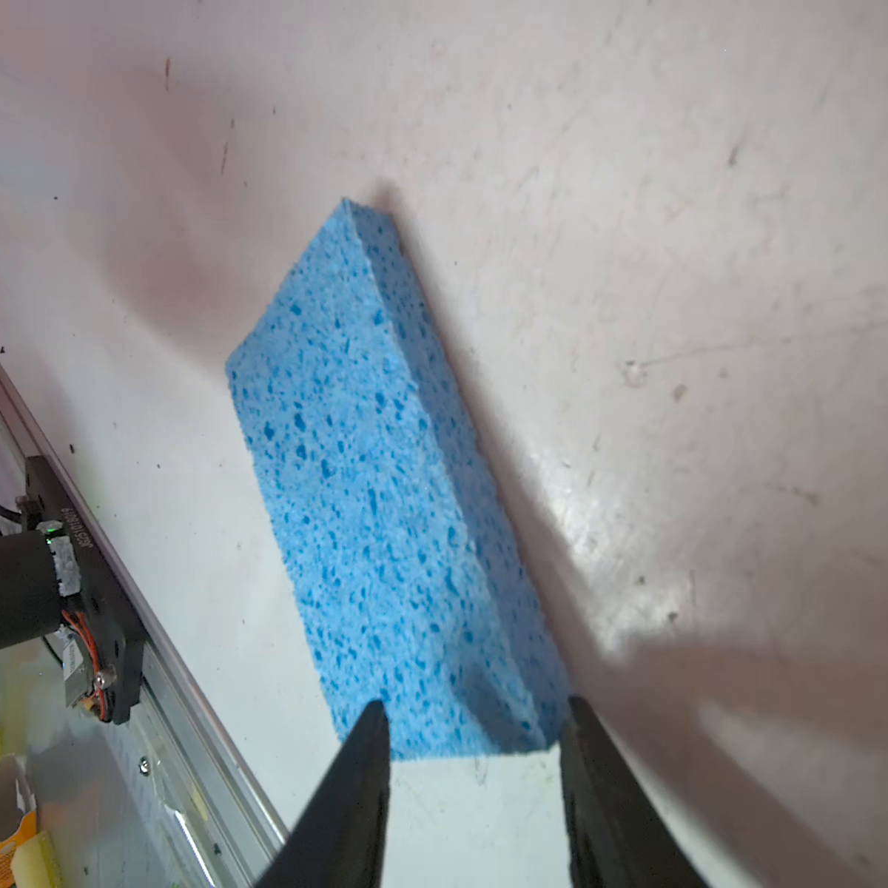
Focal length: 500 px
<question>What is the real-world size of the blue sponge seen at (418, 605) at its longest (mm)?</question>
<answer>117</answer>
